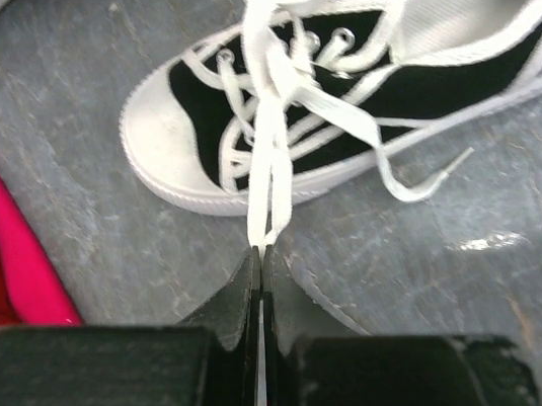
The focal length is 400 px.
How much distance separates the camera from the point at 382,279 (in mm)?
223

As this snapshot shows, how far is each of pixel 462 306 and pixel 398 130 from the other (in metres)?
0.106

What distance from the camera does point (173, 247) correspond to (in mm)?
260

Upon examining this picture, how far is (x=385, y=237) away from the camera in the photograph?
222 mm

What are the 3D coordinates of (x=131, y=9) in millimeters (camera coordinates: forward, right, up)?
(260, -92, 127)

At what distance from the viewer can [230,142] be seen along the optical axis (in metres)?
0.200

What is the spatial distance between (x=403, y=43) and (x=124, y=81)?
184mm

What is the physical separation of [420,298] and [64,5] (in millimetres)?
301

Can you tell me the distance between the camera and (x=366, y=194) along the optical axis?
223 millimetres

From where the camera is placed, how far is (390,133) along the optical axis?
177 millimetres

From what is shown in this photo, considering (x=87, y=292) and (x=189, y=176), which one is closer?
(x=189, y=176)

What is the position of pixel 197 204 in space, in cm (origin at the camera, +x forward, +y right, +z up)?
(21.6, -4.0, -0.1)

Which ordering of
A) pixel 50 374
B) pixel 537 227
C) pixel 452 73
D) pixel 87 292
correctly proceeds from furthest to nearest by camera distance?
pixel 87 292
pixel 537 227
pixel 452 73
pixel 50 374

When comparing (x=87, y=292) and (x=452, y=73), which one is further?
(x=87, y=292)

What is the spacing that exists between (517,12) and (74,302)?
1.003 feet

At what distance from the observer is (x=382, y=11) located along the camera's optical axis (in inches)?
5.91

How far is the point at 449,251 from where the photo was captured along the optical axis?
213mm

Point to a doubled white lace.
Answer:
[268, 164]
